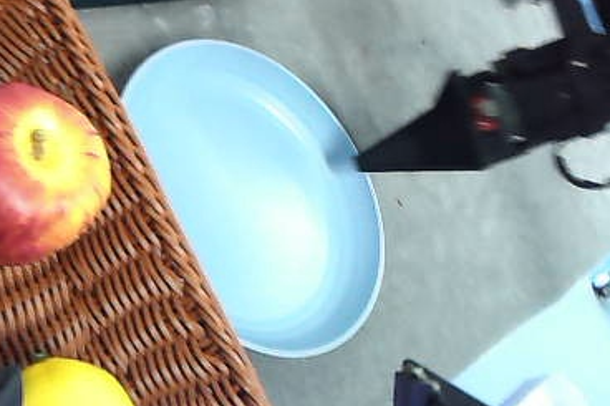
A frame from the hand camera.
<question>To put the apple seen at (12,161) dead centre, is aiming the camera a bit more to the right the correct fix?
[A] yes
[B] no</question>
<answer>B</answer>
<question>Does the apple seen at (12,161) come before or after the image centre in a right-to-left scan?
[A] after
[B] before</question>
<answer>A</answer>
